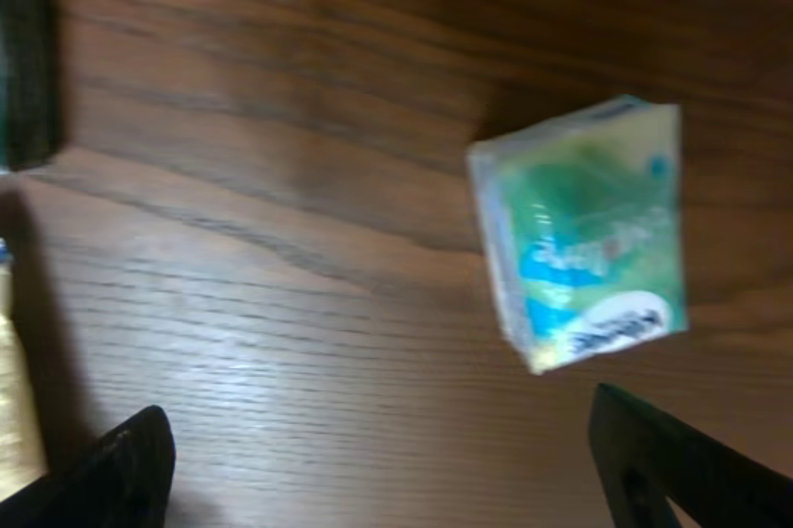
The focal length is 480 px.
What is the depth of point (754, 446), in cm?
21.2
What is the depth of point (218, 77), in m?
0.138
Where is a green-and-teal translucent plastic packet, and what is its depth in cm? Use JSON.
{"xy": [577, 176], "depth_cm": 12.8}
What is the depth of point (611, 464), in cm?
8.7
